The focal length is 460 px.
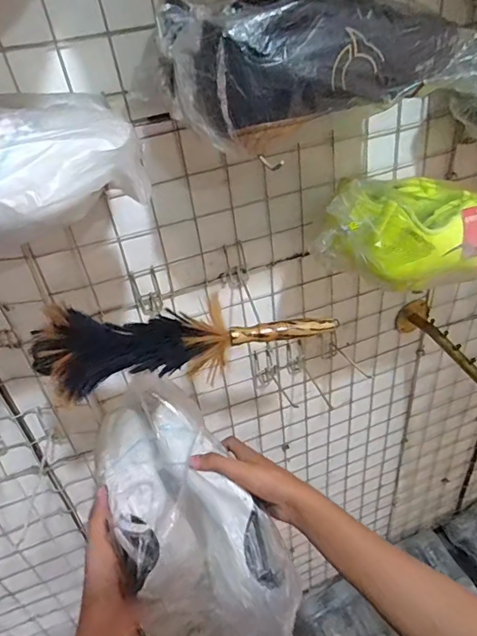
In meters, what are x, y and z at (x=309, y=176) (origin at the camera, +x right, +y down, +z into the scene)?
(0.094, -0.186, 0.605)

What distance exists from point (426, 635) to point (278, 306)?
0.45 metres

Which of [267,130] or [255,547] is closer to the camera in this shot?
[267,130]

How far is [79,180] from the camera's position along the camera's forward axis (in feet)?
1.08

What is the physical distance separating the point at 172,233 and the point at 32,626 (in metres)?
0.91

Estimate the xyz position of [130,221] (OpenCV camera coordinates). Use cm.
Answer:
(-13.2, -11.7, 56.3)

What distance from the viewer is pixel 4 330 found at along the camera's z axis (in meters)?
0.56

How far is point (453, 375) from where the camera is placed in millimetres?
982

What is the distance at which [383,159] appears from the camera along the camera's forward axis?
0.65 m

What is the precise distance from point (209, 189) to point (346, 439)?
64.4 centimetres

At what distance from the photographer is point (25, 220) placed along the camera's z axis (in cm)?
33.0

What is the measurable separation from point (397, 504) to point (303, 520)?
0.88m

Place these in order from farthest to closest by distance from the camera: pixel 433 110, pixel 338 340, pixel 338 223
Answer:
pixel 338 340 → pixel 433 110 → pixel 338 223

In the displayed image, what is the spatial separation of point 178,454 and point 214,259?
0.877ft

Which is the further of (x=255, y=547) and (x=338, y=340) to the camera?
(x=338, y=340)

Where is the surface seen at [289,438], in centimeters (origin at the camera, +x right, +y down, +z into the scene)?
(10.1, 24.1, 90.3)

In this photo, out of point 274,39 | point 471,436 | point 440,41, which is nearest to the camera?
point 274,39

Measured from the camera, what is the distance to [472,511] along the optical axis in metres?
1.34

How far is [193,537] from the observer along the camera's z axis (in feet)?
1.54

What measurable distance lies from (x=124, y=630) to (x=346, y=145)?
1.949 feet

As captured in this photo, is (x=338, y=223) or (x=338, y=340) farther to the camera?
(x=338, y=340)

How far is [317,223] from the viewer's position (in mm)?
639

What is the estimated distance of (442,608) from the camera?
40.3 centimetres
